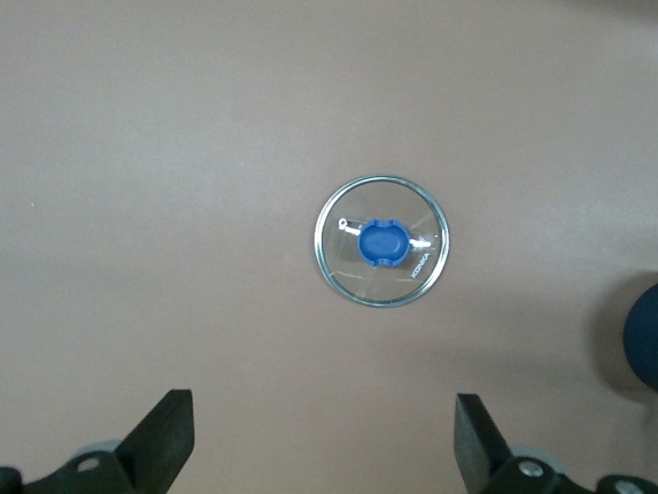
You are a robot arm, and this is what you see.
### Along the approach direction, how far must the gripper still advance to reach the blue knob located at (384, 242)? Tell me briefly.
The blue knob located at (384, 242) is 37.2 centimeters ahead.

### Before grasping, in my camera's picture, do I need to go up or down to point straight at the blue knob located at (384, 242)? Tell me briefly.
Shift up.

### Where is the blue knob located at (384, 242) left-right relative to the gripper fingers, and how far? Tell me briefly.
It's 4.7 centimeters right.

